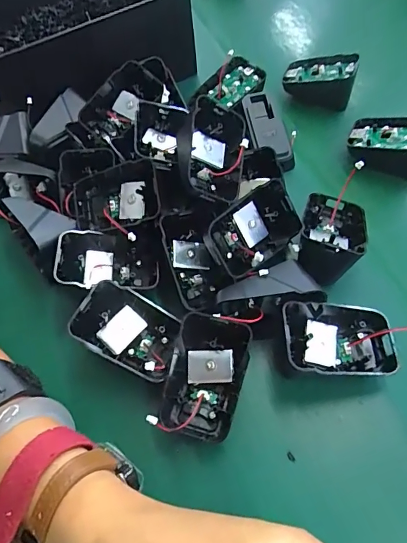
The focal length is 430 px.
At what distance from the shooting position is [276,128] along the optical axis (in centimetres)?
36.0

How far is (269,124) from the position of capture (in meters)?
0.361

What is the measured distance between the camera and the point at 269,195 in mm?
291

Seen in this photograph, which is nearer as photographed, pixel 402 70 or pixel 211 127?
pixel 211 127

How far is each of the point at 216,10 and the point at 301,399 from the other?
54.6 cm

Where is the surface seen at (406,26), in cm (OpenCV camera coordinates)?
(36.7, -44.1, 76.9)

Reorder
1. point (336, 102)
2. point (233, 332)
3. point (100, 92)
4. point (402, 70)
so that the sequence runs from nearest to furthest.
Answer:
point (233, 332) < point (100, 92) < point (336, 102) < point (402, 70)

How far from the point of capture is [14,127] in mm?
375

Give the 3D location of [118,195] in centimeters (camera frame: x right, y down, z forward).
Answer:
(-6.5, -5.8, 32.7)

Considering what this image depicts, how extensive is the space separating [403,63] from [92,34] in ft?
2.199

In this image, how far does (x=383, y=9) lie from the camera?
79.3 cm

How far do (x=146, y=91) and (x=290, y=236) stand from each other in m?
0.176

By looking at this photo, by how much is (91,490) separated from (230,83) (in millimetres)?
347

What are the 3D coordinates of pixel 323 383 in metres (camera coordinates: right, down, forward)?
(0.077, 0.072, 0.274)

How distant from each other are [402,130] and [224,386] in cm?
26.4

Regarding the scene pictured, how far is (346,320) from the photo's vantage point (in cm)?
26.9

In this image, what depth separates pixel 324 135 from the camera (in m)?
0.403

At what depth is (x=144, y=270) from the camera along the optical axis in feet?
1.037

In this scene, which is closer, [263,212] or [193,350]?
[193,350]

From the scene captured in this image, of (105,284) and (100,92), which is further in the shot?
(100,92)

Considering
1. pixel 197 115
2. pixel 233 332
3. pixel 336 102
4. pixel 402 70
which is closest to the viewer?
pixel 233 332

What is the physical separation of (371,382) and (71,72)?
359mm

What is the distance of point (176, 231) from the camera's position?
0.985 feet
